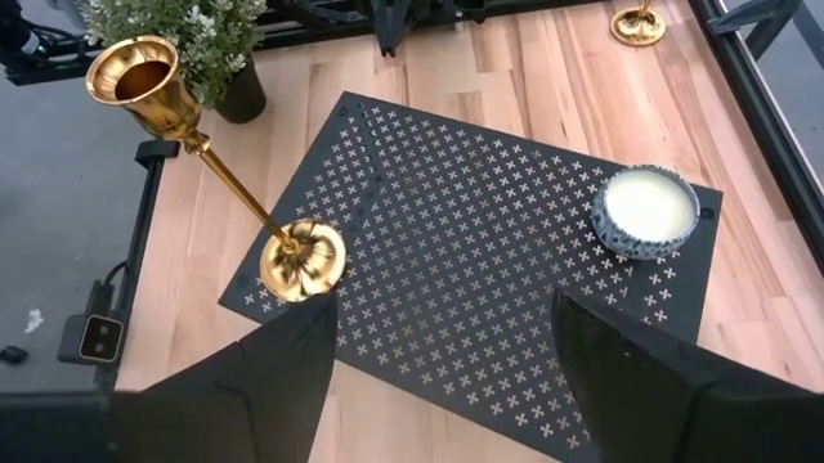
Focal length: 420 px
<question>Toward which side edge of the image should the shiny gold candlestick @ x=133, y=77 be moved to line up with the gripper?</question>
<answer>right</answer>
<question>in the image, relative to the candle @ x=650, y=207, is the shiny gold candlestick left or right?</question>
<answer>left</answer>
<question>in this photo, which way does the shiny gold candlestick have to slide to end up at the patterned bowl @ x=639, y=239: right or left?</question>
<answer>right</answer>
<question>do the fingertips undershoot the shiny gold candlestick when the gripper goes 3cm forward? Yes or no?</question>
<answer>yes</answer>
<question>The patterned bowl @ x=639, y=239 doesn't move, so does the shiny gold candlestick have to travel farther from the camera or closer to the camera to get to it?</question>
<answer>farther</answer>
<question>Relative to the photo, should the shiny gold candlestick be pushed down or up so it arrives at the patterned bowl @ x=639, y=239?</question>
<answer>down</answer>
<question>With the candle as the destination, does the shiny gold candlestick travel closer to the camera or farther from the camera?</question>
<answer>farther</answer>
